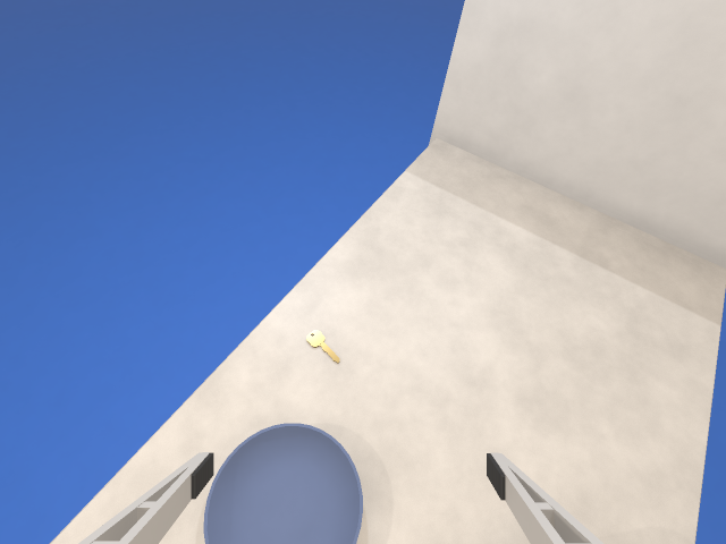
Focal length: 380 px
Determine whether the bowl at (285, 491) is located at a distance greater than 30 inches from the camera. no
Determine whether the key at (320, 342) is located at a distance greater than 30 inches from the camera. no
Determine whether the surface at (674, 90) is located at a distance greater than 7.5 inches from the camera. yes
Determine whether the surface at (306, 329) is located at a distance greater than 8 inches from the camera. yes
Determine whether the surface at (311, 151) is located at a distance greater than 100 inches from the camera. no
Determine whether the surface at (175, 354) is located at a distance greater than 21 inches from the camera. yes
